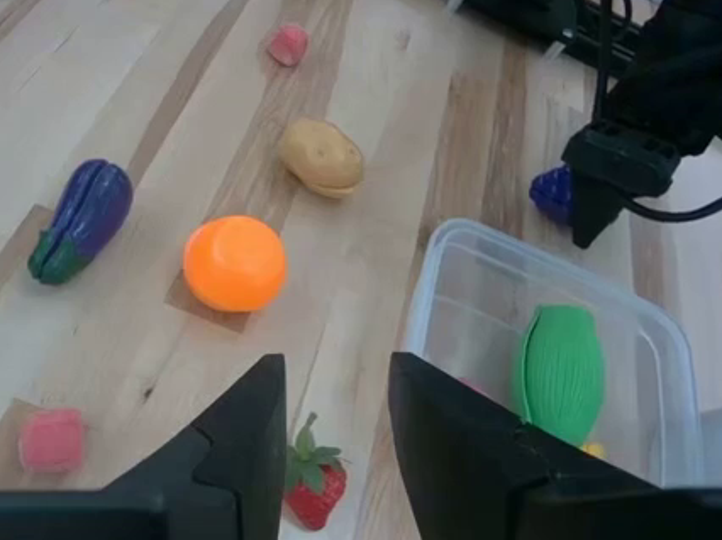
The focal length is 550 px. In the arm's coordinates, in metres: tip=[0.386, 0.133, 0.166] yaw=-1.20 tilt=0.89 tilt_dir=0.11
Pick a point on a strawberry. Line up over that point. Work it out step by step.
Strawberry: pixel (316, 483)
Where the gripper would land: (196, 487)
Error right in the picture ≈ 0.050 m
Error up in the picture ≈ 0.000 m
Picture right, in the arm's axes = (cos(yaw), sin(yaw)) = (cos(-1.20), sin(-1.20)) = (0.362, -0.932)
Picture up, in the arm's axes = (-sin(yaw), cos(yaw)) = (0.932, 0.362)
Move = error right · picture right + error up · picture up = 0.050 · (0.362, -0.932) + 0.000 · (0.932, 0.362) = (0.018, -0.047) m
New position = tip + move = (0.386, 0.133) + (0.018, -0.047) = (0.404, 0.086) m
Length of the move = √(0.018² + (-0.047)²) = 0.050 m
Lined up to begin with (within 0.02 m)? 0.050 ≥ 0.02, so no
